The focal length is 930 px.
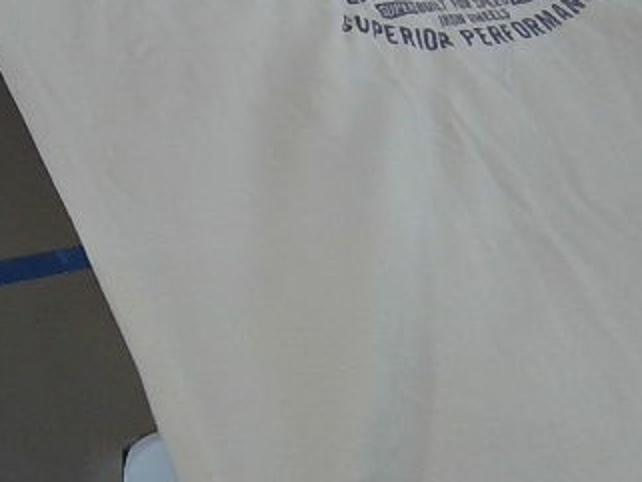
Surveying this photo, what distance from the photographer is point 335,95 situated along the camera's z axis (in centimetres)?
35.3

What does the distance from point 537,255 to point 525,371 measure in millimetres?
50

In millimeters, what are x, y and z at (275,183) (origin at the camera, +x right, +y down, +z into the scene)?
(-16, -20, 328)

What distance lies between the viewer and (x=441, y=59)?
1.257 feet

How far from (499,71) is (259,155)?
0.117 m

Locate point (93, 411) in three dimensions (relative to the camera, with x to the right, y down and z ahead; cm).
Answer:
(-9.0, 6.8, 36.2)

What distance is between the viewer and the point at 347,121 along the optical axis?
1.147 feet

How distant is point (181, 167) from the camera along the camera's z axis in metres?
0.320

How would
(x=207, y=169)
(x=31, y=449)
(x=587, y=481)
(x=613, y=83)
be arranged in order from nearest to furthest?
(x=587, y=481)
(x=207, y=169)
(x=31, y=449)
(x=613, y=83)

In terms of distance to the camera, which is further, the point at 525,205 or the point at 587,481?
the point at 525,205

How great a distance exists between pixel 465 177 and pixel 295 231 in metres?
0.075

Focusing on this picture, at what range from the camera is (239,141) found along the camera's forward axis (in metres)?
0.329

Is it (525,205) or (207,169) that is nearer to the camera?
(207,169)

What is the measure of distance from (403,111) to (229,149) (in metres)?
0.076

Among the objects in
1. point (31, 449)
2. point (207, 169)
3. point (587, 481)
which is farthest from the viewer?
point (31, 449)

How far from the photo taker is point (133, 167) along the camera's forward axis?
31.8 cm

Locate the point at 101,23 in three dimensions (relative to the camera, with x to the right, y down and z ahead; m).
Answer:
(-0.080, -0.080, 0.334)

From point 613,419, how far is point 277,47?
0.584 ft

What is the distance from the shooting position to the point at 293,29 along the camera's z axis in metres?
0.362

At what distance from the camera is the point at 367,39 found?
0.375m

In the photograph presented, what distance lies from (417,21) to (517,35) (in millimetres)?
44

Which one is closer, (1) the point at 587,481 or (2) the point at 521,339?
(1) the point at 587,481

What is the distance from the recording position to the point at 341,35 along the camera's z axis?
371mm
